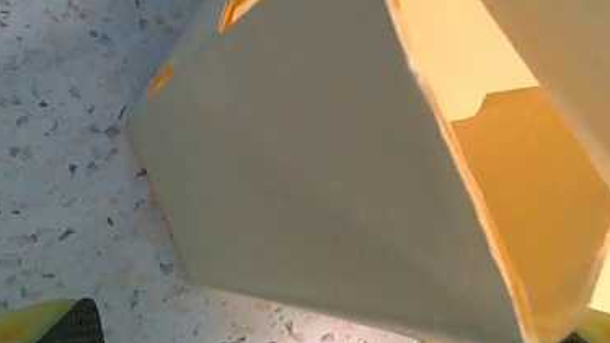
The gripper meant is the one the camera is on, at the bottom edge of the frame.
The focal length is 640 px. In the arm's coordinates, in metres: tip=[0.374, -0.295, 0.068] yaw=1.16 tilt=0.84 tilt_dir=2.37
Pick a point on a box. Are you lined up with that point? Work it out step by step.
Box: at (320, 185)
Going straight down, the gripper lands at: (224, 323)
Gap right in the image: about -0.006 m, after correcting for the viewing angle (in raw pixels, the point is right of the landing spot)
Gap up in the image: about 0.019 m
Image right, in the arm's axes = (cos(yaw), sin(yaw)) = (cos(1.16), sin(1.16)) = (0.399, 0.917)
Image up, in the arm's axes = (-sin(yaw), cos(yaw)) = (-0.917, 0.399)
Move = gap right * image right + gap up * image up = -0.006 * (0.399, 0.917) + 0.019 * (-0.917, 0.399) = (-0.020, 0.002) m
Target = tip + move = (0.374, -0.295) + (-0.020, 0.002) = (0.354, -0.293) m
Length of the move = sqrt((-0.020)^2 + 0.002^2) = 0.02010 m
Lined up (within 0.02 m)? 0.02010 >= 0.02, so no
